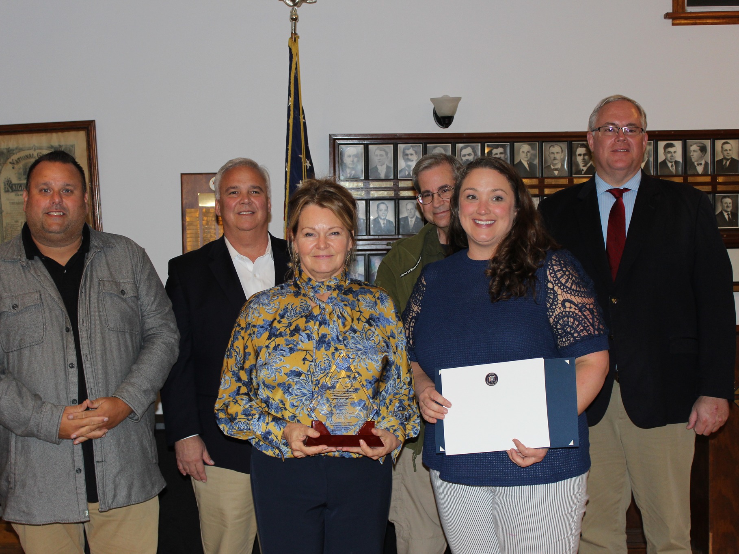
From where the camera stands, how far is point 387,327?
184 centimetres

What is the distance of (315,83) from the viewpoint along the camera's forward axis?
3679mm

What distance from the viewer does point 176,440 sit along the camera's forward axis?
2.27 metres

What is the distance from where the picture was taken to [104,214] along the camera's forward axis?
12.1 ft

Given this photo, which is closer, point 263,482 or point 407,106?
point 263,482

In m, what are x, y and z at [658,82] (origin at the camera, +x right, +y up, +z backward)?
(1.75, 1.17, -3.69)

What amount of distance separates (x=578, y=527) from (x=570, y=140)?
2556 millimetres

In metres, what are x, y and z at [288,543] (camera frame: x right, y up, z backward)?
(-0.23, -0.75, -1.71)

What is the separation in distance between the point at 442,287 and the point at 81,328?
4.11 ft

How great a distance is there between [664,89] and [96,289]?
3369 millimetres

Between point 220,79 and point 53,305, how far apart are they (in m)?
2.03

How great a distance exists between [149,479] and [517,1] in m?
3.28

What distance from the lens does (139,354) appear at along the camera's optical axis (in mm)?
2239

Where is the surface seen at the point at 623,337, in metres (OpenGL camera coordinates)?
(0.91, -0.21, -2.17)

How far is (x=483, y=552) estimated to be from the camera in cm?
174

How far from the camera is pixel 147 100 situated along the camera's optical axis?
3654mm

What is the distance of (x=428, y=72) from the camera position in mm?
3663

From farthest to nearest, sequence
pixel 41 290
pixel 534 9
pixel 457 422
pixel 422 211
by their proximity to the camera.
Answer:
pixel 534 9 → pixel 422 211 → pixel 41 290 → pixel 457 422

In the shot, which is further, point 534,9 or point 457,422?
point 534,9

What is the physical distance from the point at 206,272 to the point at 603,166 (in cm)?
160

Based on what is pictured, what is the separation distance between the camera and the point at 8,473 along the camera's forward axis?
6.79 ft

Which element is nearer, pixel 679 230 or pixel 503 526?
pixel 503 526

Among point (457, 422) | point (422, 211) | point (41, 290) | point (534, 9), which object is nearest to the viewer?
point (457, 422)
